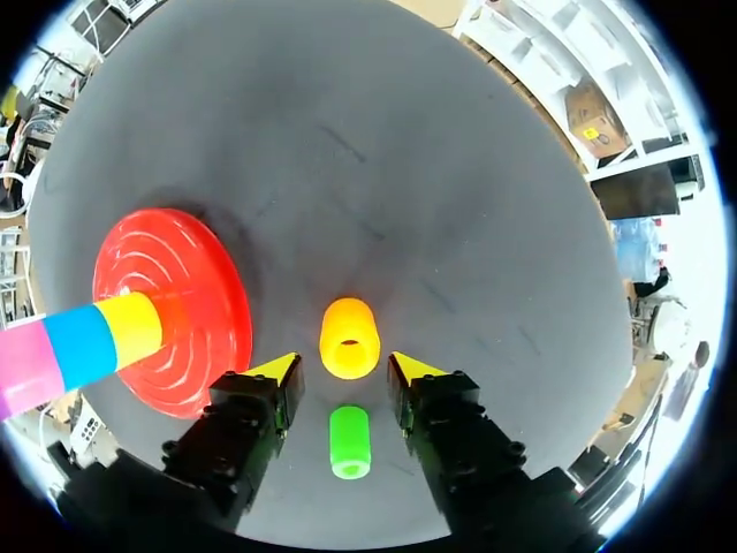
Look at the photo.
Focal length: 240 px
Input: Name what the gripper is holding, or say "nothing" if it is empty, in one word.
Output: Nothing
Input: How far does the green cylinder near (348, 440) sit from the orange cylinder near (348, 336)? (in m) Round it.
Output: 0.08 meters.
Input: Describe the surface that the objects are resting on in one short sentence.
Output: The objects are on a smooth, dark gray tabletop with a few faint scuff marks.
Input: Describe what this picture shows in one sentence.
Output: A wide-angle view shows an open black gripper with yellow tips over a gray table holding an orange cylinder, a green cylinder, and a red disk with a pink, blue and yellow post, with shelves and clutter in the background.
